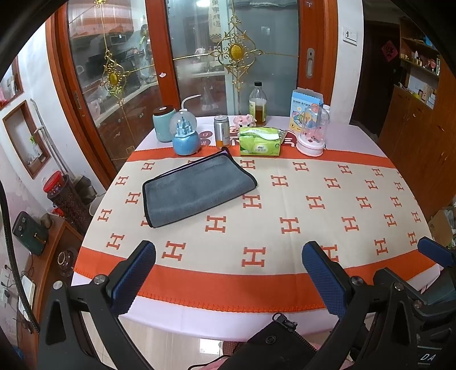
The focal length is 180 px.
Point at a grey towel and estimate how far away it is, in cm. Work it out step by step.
Position in the image: (197, 188)
Edge pixels: (143, 208), (242, 167)
Apparent span = √((242 − 143)² + (208 − 167)²) = 107 px
Real span ≈ 29.8 cm
Depth = focal length × real span / apparent span = 180 × 29.8 / 107 = 50.1 cm
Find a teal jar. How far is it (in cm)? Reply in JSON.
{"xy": [164, 124], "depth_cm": 62.2}
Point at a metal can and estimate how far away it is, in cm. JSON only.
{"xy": [221, 131], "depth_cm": 57.1}
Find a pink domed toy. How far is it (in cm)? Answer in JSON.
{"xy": [312, 132], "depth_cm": 52.9}
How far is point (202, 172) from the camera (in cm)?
52.0
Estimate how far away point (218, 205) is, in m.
0.445
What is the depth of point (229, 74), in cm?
71.0
